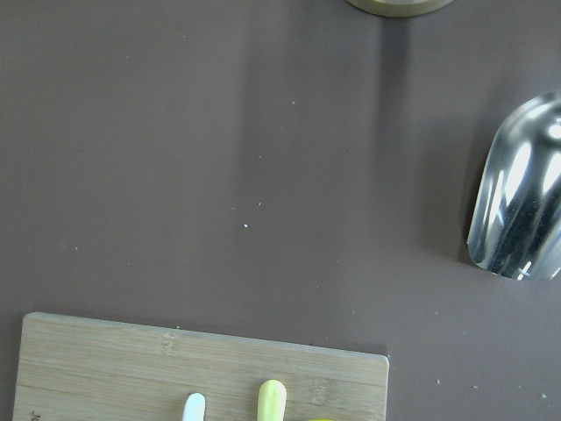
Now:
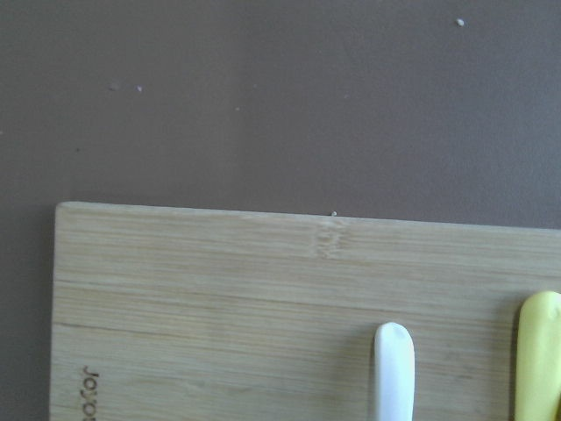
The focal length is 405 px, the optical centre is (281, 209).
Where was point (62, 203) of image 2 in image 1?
[26, 315]
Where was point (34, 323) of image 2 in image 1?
[7, 382]
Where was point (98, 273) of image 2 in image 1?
[44, 356]
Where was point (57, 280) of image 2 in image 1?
[21, 359]
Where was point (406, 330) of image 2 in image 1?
[203, 397]
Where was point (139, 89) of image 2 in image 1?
[76, 248]
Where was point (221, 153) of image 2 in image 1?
[118, 288]
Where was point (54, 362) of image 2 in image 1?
[16, 407]
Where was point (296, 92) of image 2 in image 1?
[160, 257]
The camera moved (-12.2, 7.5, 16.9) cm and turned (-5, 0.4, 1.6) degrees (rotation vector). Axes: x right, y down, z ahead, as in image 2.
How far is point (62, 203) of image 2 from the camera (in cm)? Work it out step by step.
In image 1: (26, 315)
Lens distortion: small
Corrected for the turn = (26, 315) rotated by (5, -0.4, -1.6) degrees = (30, 285)
Disparity in y = 285 - 203 = 82 px
Pixels from centre = 285 - 209 = 76 px
Depth = (focal length * move down - pixels from centre * move ahead) / disparity = (405 * 7.5 - 76 * 16.9) / 82 = (3037.5 - 1284.4) / 82 = 1753.1 / 82 = 21.4 cm
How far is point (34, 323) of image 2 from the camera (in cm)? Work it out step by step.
In image 1: (7, 382)
Lens distortion: small
Corrected for the turn = (7, 382) rotated by (5, -0.4, -1.6) degrees = (16, 350)
Disparity in y = 350 - 323 = 27 px
Pixels from centre = 350 - 209 = 141 px
Depth = (focal length * move down - pixels from centre * move ahead) / disparity = (405 * 7.5 - 141 * 16.9) / 27 = (3037.5 - 2382.9) / 27 = 654.6 / 27 = 24.2 cm
